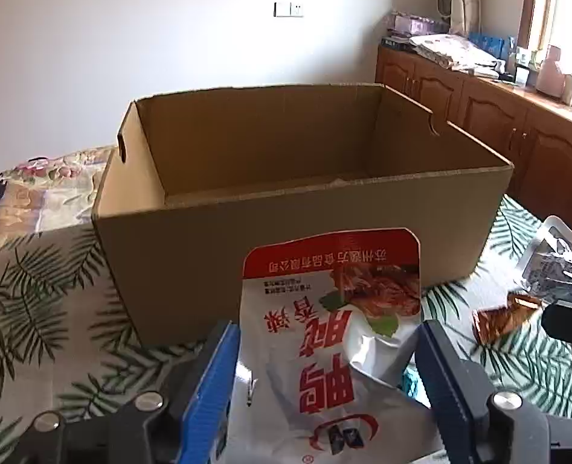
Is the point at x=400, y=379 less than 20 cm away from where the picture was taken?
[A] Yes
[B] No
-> A
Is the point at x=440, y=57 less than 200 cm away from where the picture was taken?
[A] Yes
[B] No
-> A
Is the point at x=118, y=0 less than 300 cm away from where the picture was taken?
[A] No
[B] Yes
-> B
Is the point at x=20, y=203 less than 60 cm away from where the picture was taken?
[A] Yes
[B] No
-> B
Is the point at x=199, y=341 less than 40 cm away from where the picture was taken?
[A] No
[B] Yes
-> B
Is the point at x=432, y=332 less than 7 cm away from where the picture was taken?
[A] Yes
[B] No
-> B
